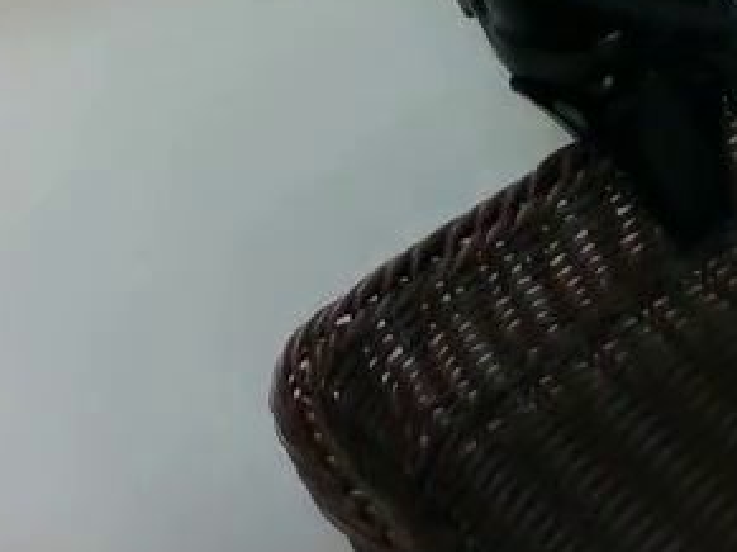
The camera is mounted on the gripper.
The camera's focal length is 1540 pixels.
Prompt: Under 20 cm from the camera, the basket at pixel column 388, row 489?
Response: no

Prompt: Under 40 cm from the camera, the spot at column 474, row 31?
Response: no

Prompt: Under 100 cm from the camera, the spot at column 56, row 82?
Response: yes

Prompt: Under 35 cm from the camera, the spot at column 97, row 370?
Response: no

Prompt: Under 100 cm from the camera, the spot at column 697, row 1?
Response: yes

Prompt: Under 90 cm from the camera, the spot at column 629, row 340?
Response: yes

